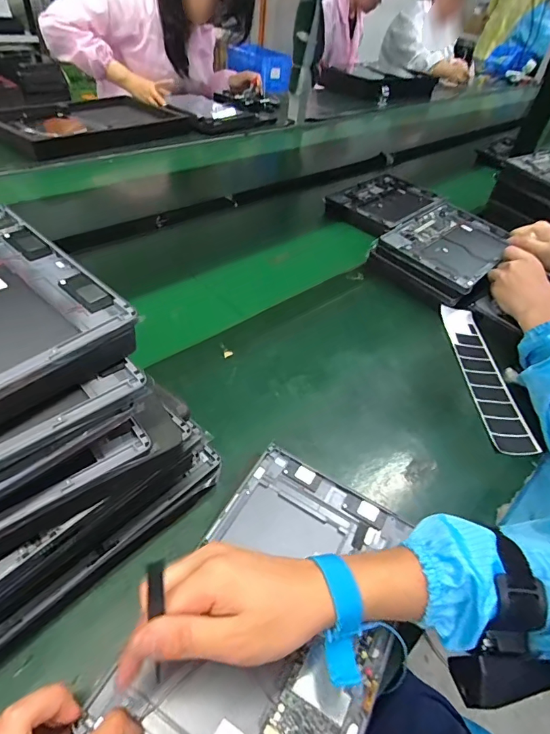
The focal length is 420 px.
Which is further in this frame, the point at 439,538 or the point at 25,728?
the point at 439,538

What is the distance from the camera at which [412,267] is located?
663mm

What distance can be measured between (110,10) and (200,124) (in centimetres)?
35.4

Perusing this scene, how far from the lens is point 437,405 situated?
535 mm

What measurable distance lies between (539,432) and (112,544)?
478mm

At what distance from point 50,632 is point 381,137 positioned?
7.611 feet

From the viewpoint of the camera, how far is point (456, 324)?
0.673 m

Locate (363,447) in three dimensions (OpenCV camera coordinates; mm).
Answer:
(102, 93, 482)

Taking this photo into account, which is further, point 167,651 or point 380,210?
point 380,210

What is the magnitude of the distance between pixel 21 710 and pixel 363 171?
117.0cm

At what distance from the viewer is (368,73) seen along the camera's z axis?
5.571 ft

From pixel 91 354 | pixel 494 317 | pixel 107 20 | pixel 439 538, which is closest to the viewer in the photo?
pixel 91 354

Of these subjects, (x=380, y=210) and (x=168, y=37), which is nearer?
(x=380, y=210)

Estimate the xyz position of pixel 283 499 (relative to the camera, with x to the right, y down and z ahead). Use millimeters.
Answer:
(8, 124, 397)

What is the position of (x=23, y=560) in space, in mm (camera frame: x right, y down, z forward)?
(-157, 121, 263)

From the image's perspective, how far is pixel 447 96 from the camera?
1.897 m

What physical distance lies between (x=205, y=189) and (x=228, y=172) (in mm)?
112

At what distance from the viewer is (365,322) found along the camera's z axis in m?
0.617

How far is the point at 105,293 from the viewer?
28.9 cm

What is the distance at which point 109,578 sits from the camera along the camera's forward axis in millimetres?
352

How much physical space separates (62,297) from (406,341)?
45.9 centimetres

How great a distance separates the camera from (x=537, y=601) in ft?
0.938

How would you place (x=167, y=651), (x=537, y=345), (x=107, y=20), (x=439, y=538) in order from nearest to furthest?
1. (x=167, y=651)
2. (x=439, y=538)
3. (x=537, y=345)
4. (x=107, y=20)
